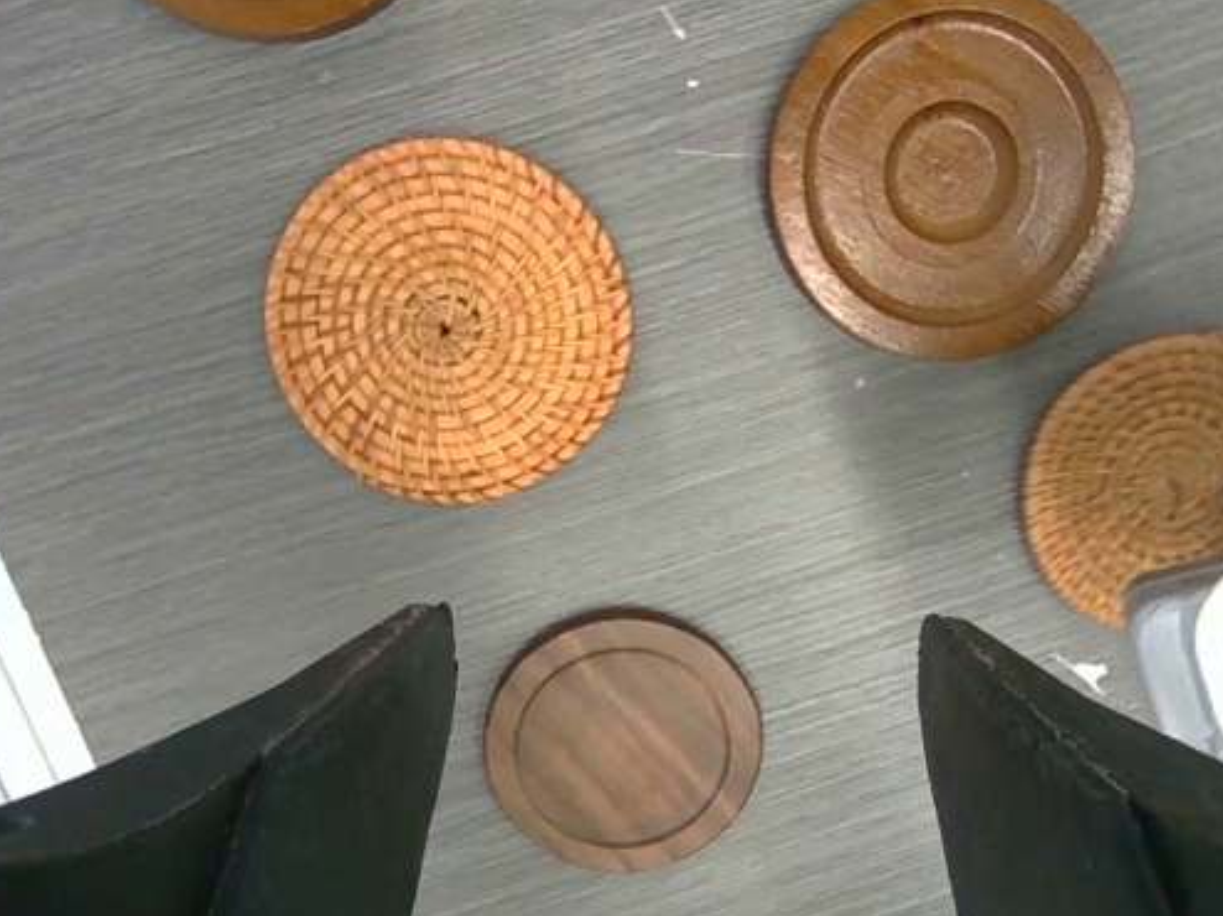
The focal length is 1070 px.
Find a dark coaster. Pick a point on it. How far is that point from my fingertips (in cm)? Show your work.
Where the fingertips would meet: at (682, 628), depth: about 14.9 cm
Dark coaster: at (622, 738), depth: about 34.8 cm
Forward = object depth - fingertip depth = 34.8 - 14.9 = 19.9 cm
Right of the fingertips: about -2.3 cm
Down from the fingertips: about 6.0 cm
Total distance = sqrt(forward^2 + right^2 + down^2) = sqrt(19.9^2 + (-2.3)^2 + 6.0^2) = 20.9 cm
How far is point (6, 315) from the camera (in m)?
0.313
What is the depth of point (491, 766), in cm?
34.6
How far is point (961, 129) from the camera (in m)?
0.316
